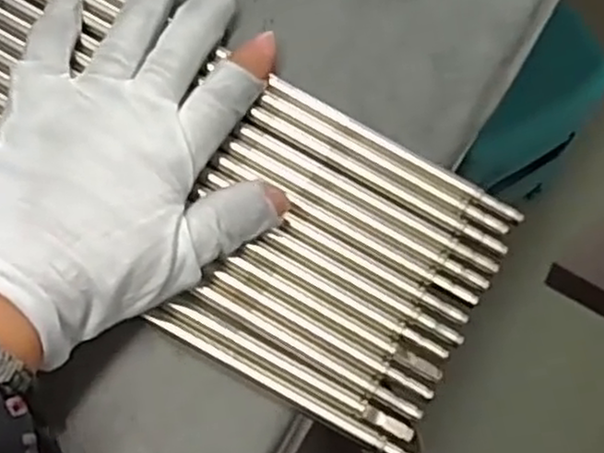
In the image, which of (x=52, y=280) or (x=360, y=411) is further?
(x=360, y=411)

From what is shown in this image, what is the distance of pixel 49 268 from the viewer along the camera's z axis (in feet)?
0.751

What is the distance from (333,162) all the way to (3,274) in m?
0.135

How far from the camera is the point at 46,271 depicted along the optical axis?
0.228 meters

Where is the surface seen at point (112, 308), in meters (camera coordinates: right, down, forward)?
(-0.063, 0.027, 0.245)

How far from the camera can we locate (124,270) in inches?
9.53

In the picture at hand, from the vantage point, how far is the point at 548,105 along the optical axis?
851mm

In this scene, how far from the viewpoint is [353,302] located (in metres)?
0.279

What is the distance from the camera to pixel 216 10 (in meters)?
0.303

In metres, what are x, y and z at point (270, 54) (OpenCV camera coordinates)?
(-0.013, -0.071, 0.300)

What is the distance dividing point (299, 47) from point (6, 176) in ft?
0.448

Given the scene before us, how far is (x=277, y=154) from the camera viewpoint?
0.297m

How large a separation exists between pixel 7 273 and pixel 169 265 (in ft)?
0.175

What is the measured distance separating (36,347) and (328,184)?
5.00 inches

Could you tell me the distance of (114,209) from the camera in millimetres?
248

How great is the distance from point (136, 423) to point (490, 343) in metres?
0.800

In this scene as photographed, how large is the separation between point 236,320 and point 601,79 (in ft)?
2.399

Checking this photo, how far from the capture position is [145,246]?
24.7cm

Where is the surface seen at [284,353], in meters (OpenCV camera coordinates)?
(-0.007, 0.046, 0.273)
